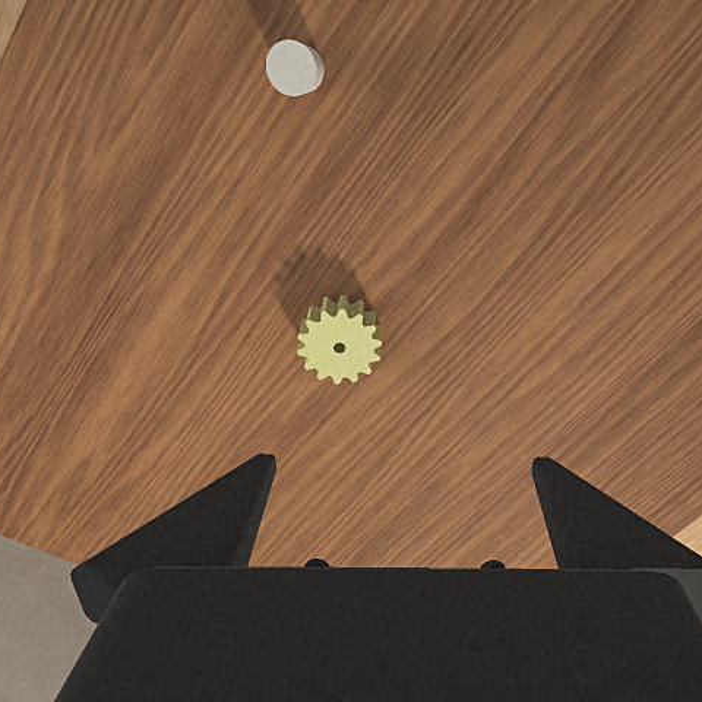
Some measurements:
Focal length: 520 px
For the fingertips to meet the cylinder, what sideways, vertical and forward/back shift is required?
Left 4.9 cm; up 10.5 cm; forward 14.5 cm.
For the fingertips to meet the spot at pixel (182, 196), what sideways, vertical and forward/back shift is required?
Left 12.7 cm; up 4.1 cm; forward 18.6 cm.
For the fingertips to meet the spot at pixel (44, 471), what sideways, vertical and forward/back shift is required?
Left 26.4 cm; down 15.3 cm; forward 18.1 cm.
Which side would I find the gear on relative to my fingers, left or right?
Left.
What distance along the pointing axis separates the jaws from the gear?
About 17.1 cm.
